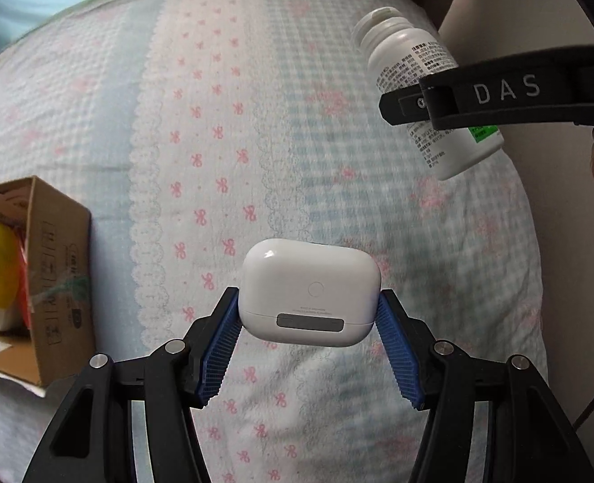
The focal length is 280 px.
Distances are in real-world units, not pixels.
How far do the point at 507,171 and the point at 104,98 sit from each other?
1.920 ft

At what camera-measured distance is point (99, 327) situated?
0.22m

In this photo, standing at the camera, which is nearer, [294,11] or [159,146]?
[159,146]

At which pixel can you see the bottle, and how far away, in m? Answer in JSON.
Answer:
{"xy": [409, 52], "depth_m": 0.113}

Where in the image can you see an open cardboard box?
(48, 281)

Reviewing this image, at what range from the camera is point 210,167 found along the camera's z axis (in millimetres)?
265

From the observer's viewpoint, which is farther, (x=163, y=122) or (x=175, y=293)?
(x=163, y=122)

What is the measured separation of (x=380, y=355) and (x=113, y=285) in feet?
0.91

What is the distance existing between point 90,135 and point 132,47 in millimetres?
160

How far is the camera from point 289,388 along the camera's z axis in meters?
0.24

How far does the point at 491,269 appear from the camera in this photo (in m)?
0.28

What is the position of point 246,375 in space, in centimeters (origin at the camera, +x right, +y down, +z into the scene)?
(-4.9, 12.6, 23.5)

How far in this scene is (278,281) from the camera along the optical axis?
10.1 centimetres

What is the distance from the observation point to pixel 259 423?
8.76 inches

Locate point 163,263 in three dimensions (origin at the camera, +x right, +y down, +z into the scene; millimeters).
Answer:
(-129, 23, 244)

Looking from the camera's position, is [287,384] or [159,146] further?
[159,146]

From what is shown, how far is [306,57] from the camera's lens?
1.000 ft

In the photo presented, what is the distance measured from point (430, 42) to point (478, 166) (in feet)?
0.85

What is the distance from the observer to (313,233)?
0.874 feet
